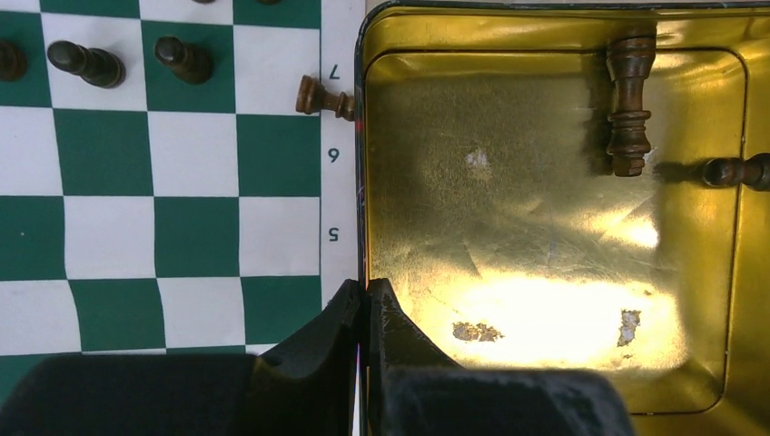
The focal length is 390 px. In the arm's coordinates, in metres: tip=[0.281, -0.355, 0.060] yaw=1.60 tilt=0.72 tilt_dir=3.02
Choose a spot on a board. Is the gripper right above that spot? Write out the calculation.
Board: pixel (180, 252)
Going straight down, the gripper lands at: (362, 262)
Offset right in the image ≈ -0.085 m
Offset up in the image ≈ 0.006 m
Image right, in the arm's axes = (cos(yaw), sin(yaw)) = (cos(1.60), sin(1.60)) = (-0.029, 1.000)
Image up, in the arm's axes = (-sin(yaw), cos(yaw)) = (-1.000, -0.029)
Move = offset right × image right + offset up × image up = -0.085 × (-0.029, 1.000) + 0.006 × (-1.000, -0.029) = (-0.004, -0.085) m
Goal = tip + move = (0.281, -0.355) + (-0.004, -0.085) = (0.277, -0.440) m
Distance to move = √((-0.004)² + (-0.085)²) = 0.085 m
Lined up (within 0.02 m)? 0.085 ≥ 0.02, so no
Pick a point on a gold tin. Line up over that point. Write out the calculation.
Gold tin: pixel (559, 265)
Going straight down, the gripper lands at: (362, 262)
Offset right in the image ≈ 0.095 m
Offset up in the image ≈ -0.001 m
Image right, in the arm's axes = (cos(yaw), sin(yaw)) = (cos(1.60), sin(1.60)) = (-0.029, 1.000)
Image up, in the arm's axes = (-sin(yaw), cos(yaw)) = (-1.000, -0.029)
Move = offset right × image right + offset up × image up = 0.095 × (-0.029, 1.000) + (-0.001) × (-1.000, -0.029) = (-0.002, 0.095) m
Goal = tip + move = (0.281, -0.355) + (-0.002, 0.095) = (0.279, -0.260) m
Distance to move = √((-0.002)² + 0.095²) = 0.095 m
Lined up before moving (within 0.02 m)? 0.095 ≥ 0.02, so no
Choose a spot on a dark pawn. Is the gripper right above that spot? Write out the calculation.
Dark pawn: pixel (92, 64)
Going straight down, the gripper lands at: (362, 262)
Offset right in the image ≈ -0.105 m
Offset up in the image ≈ 0.084 m
Image right, in the arm's axes = (cos(yaw), sin(yaw)) = (cos(1.60), sin(1.60)) = (-0.029, 1.000)
Image up, in the arm's axes = (-sin(yaw), cos(yaw)) = (-1.000, -0.029)
Move = offset right × image right + offset up × image up = -0.105 × (-0.029, 1.000) + 0.084 × (-1.000, -0.029) = (-0.081, -0.107) m
Goal = tip + move = (0.281, -0.355) + (-0.081, -0.107) = (0.200, -0.462) m
Distance to move = √((-0.081)² + (-0.107)²) = 0.134 m
Lined up (within 0.02 m)? 0.134 ≥ 0.02, so no
